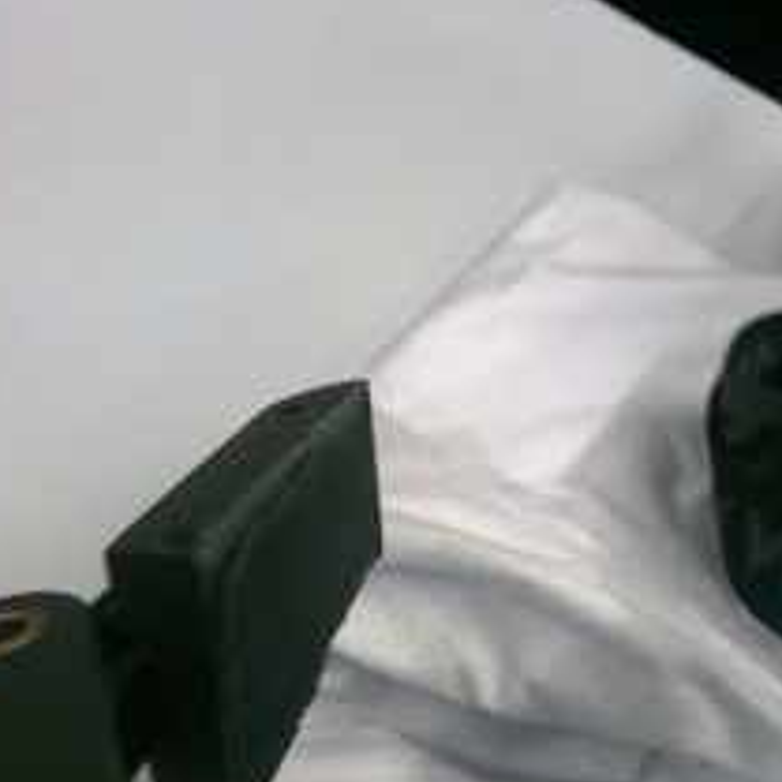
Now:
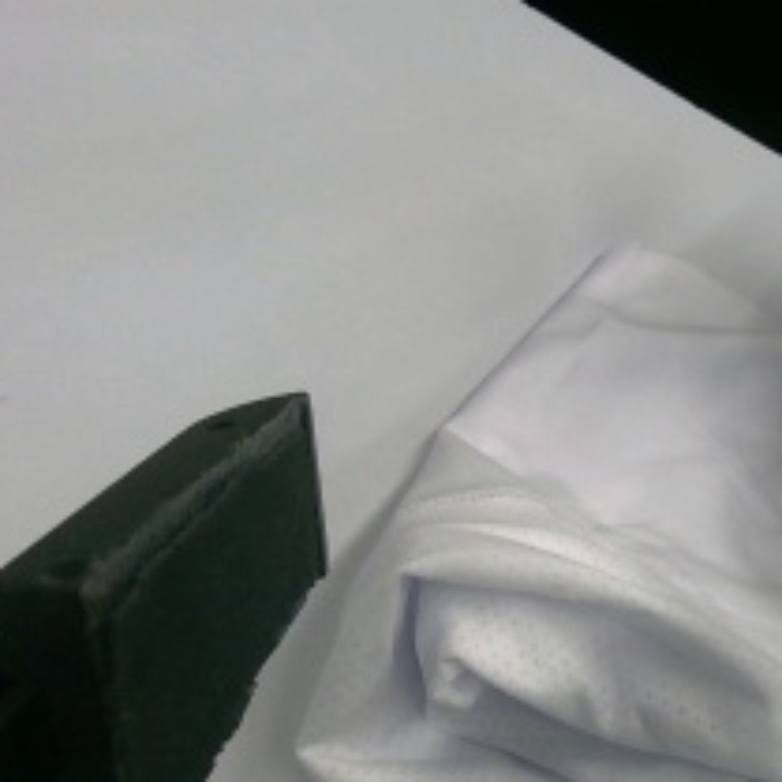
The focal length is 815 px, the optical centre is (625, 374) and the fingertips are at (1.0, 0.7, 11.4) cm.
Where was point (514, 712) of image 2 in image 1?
[395, 690]
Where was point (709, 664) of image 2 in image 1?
[595, 633]
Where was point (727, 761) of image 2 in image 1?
[622, 732]
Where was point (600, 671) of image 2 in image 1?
[484, 644]
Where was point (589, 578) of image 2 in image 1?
[465, 547]
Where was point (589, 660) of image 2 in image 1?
[472, 633]
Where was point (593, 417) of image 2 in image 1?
[514, 368]
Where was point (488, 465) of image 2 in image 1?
[387, 426]
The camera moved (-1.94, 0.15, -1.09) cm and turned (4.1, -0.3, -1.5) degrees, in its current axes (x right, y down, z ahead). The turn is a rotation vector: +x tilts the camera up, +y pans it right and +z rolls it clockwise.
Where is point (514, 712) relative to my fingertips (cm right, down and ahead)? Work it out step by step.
Same point in image 1: (395, 690)
Lens distortion: small
Corrected for the turn = (395, 690) rotated by (-4.1, 0.3, 1.5) degrees = (383, 752)
Shift in x = 383 − 514 = -131 px
Pixels from centre = 383 − 625 = -242 px
Depth = (focal length × move right − pixels from centre × move ahead) / shift = (815 × (-1.94) − (-242) × (-1.09)) / (-131) = (-1581.1 − 263.78) / (-131) = -1844.88 / (-131) = 14.1 cm
Right of the camera = (x − centre x) × depth / focal length = (514 − 625) × 14.1 / 815 = -1.9 cm
Down from the camera = (y − centre y) × depth / focal length = (712 − 374) × 14.1 / 815 = 5.8 cm
Offset = (right, down, depth) − fingertips = (-1.9, 5.8, 14.1) − (1.0, 0.7, 11.4) = (-2.9, 5.1, 2.7) cm
Would closing now pinch that exact spot? no
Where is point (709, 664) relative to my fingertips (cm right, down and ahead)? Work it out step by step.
Same point in image 1: (595, 633)
Lens distortion: small
Corrected for the turn = (595, 633) rotated by (-4.1, 0.3, 1.5) degrees = (591, 698)
Shift in x = 591 − 709 = -118 px
Pixels from centre = 591 − 625 = -34 px
Depth = (focal length × move right − pixels from centre × move ahead) / shift = (815 × (-1.94) − (-34) × (-1.09)) / (-118) = (-1581.1 − 37.06) / (-118) = -1618.16 / (-118) = 13.7 cm
Right of the camera = (x − centre x) × depth / focal length = (709 − 625) × 13.7 / 815 = 1.4 cm
Down from the camera = (y − centre y) × depth / focal length = (664 − 374) × 13.7 / 815 = 4.9 cm
Offset = (right, down, depth) − fingertips = (1.4, 4.9, 13.7) − (1.0, 0.7, 11.4) = (0.4, 4.2, 2.3) cm
Would closing now pinch that exact spot? no
